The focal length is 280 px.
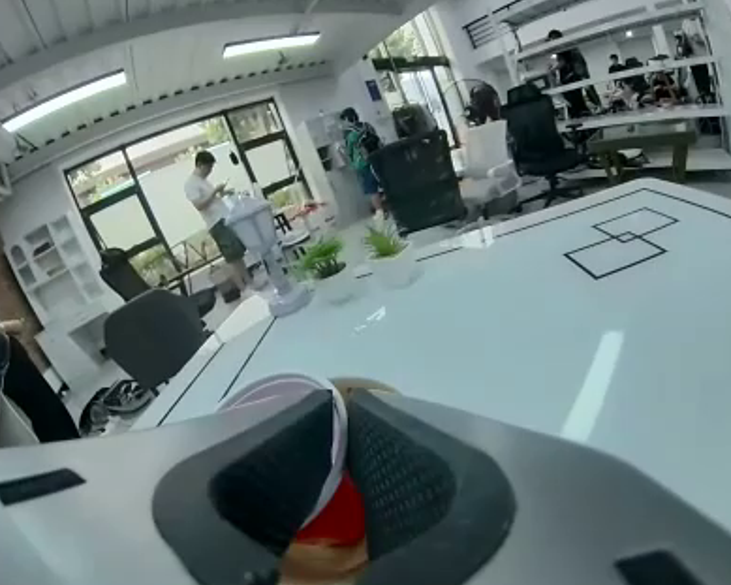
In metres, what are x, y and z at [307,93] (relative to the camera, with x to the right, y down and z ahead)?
(-0.905, -3.234, 3.862)

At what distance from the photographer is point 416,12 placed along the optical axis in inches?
104.84

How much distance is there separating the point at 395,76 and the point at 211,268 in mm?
4994

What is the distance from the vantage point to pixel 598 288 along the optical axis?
9.21 inches

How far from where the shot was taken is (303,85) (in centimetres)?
378.6

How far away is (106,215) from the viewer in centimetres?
290.1

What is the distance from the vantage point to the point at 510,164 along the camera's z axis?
6.192ft

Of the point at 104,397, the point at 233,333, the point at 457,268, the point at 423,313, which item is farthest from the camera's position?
the point at 104,397

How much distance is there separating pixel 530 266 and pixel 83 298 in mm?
4220

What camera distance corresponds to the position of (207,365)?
0.36 m

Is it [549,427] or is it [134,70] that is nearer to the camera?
[549,427]

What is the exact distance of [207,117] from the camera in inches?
131.27

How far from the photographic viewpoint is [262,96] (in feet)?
11.78

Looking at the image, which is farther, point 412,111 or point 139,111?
point 412,111

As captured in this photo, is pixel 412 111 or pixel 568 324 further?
pixel 412 111

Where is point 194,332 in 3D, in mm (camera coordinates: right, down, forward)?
(-782, 201, 1181)

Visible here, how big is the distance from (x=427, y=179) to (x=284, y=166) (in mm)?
3374

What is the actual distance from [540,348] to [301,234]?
9.165ft

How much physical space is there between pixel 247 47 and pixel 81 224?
3.06 metres

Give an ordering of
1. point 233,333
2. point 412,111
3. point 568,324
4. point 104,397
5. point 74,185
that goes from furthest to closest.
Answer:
point 412,111 > point 74,185 > point 104,397 > point 233,333 > point 568,324

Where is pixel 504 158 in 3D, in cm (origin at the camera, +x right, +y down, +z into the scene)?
(106.0, -96.1, 188.2)

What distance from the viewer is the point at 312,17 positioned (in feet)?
7.44

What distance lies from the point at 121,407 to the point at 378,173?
7.903ft
